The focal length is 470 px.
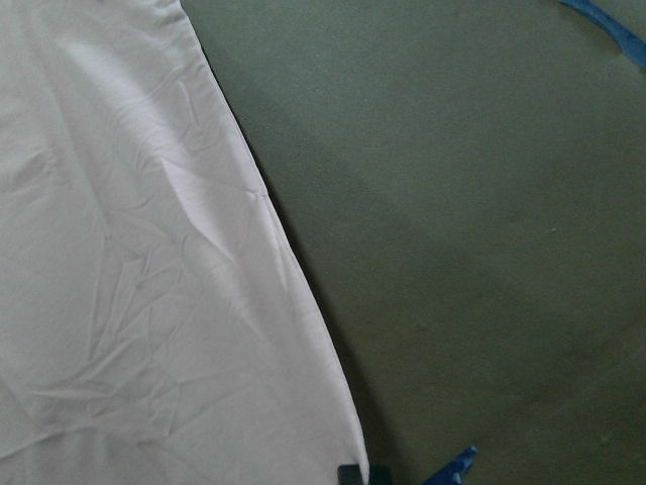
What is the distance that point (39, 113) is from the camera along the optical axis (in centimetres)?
32.7

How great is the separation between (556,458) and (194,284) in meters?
0.198

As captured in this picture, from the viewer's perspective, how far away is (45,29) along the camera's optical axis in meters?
0.344

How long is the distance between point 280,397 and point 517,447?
0.363 ft

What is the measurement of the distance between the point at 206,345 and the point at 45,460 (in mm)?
120

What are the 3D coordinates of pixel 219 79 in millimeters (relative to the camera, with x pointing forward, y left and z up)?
(292, 65, 101)

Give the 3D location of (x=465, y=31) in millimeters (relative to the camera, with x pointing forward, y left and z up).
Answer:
(252, -77, 113)

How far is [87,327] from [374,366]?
0.574 feet

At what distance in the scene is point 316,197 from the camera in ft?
0.842

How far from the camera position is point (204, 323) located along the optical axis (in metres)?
0.259

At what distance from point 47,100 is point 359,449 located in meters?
0.310

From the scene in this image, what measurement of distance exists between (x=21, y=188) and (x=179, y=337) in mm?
164

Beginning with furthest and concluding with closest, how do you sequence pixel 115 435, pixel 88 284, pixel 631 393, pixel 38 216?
pixel 38 216
pixel 88 284
pixel 115 435
pixel 631 393

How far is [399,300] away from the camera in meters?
0.233

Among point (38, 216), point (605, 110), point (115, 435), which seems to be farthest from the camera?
point (38, 216)

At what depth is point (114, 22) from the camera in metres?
0.325

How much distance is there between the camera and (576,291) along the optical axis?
0.211 m

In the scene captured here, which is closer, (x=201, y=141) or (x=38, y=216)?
(x=201, y=141)

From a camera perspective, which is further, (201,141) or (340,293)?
(201,141)

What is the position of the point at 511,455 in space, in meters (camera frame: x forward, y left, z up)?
(0.205, -0.082, -0.094)

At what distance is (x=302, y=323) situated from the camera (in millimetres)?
222

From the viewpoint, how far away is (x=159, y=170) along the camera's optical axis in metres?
0.289
